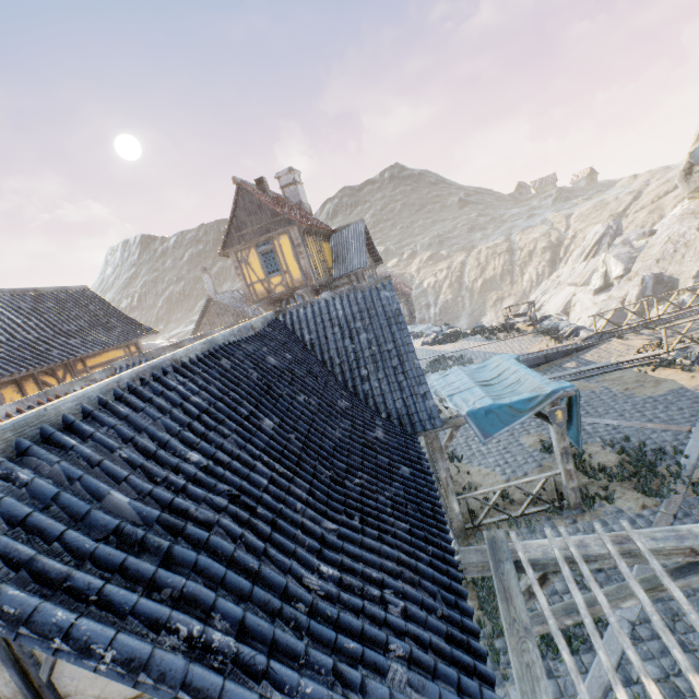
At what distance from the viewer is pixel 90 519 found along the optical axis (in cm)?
211

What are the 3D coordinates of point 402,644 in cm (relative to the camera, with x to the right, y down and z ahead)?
(38, 211, 250)

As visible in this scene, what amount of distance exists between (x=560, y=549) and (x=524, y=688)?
162 centimetres

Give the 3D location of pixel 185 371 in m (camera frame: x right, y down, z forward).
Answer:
(-1.93, 0.26, 4.09)

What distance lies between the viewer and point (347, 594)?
8.84ft

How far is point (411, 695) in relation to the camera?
88.8 inches

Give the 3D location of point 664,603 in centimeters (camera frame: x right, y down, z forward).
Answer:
(529, 426, 587)

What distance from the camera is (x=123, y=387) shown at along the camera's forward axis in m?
3.25

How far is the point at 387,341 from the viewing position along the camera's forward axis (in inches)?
314

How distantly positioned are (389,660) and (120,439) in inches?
99.6

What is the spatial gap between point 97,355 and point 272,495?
13.4 metres

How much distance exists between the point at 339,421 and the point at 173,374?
9.29ft

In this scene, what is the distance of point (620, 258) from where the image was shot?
3891 centimetres

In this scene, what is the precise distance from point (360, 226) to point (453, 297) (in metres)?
46.2

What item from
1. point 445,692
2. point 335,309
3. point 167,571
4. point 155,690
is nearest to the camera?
point 155,690

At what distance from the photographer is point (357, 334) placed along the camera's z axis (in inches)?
322

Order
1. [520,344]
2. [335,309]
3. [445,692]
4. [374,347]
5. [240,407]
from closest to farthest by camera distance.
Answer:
[445,692] < [240,407] < [374,347] < [335,309] < [520,344]

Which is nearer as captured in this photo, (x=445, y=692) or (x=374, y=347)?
(x=445, y=692)

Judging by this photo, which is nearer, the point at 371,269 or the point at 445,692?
the point at 445,692

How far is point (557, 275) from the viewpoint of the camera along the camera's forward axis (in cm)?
5306

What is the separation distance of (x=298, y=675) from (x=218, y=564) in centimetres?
79

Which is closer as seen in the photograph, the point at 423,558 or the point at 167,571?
the point at 167,571

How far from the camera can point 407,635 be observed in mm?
2635
